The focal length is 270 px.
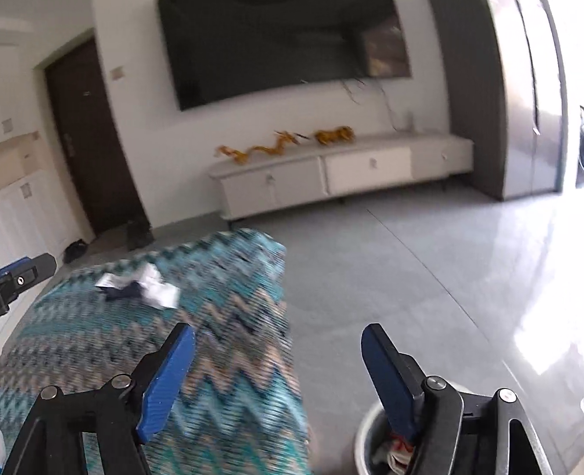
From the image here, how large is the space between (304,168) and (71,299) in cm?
132.5

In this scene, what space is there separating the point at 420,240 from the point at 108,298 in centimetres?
132.6

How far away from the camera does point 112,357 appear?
30.3cm

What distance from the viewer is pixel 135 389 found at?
66 mm

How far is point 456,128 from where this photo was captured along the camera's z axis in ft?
5.77

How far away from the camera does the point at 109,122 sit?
1916 mm

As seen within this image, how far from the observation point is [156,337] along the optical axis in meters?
0.34

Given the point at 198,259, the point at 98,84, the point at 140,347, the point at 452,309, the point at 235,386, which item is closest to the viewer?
the point at 235,386

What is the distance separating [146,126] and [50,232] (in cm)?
146.6

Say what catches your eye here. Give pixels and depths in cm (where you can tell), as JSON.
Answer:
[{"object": "white bin", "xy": [378, 454]}, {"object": "grey tiled floor", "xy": [426, 273], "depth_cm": 105.4}, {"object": "dark scrap", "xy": [120, 294], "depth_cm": 42.1}, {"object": "white paper scraps", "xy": [158, 289], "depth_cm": 39.1}]

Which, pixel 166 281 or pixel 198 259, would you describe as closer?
pixel 166 281

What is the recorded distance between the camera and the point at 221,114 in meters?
1.55

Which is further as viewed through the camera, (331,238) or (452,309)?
(331,238)

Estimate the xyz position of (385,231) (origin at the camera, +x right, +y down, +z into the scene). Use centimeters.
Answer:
(50.2, -3.5, 140.1)

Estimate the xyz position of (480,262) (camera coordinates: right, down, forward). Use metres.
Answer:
(0.878, 0.099, 1.036)

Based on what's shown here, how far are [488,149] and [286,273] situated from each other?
1639 mm

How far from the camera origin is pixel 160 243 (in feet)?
5.79

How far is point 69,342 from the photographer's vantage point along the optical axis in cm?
33.3
